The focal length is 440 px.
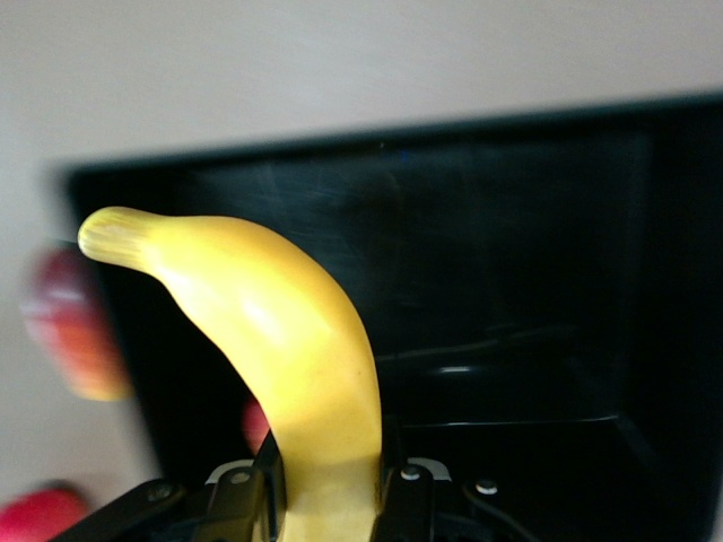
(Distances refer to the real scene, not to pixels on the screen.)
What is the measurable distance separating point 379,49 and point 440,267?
14.3cm

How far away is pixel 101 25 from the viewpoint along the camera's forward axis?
26.9 centimetres

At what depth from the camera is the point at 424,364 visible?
33.1cm

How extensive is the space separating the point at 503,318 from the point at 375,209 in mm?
120

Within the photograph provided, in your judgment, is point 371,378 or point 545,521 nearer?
point 545,521

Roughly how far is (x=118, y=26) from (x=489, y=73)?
230mm

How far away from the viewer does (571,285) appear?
0.980 feet

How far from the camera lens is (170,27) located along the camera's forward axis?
26.6cm

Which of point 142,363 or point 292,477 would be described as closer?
point 292,477

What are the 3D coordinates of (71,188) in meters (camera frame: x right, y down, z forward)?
(-0.151, -0.045, 0.223)

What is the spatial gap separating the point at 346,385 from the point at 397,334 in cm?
20.9

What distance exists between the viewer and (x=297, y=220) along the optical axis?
0.987ft

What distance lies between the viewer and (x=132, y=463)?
1.291ft

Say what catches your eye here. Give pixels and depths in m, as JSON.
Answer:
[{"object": "blurred red-orange fruit", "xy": [68, 328], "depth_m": 0.283}]

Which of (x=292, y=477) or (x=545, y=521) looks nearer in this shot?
(x=545, y=521)

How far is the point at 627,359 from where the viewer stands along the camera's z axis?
311 millimetres

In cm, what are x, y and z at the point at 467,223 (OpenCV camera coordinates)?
(6.8, -3.5, 29.0)

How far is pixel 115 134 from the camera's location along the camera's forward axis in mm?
292
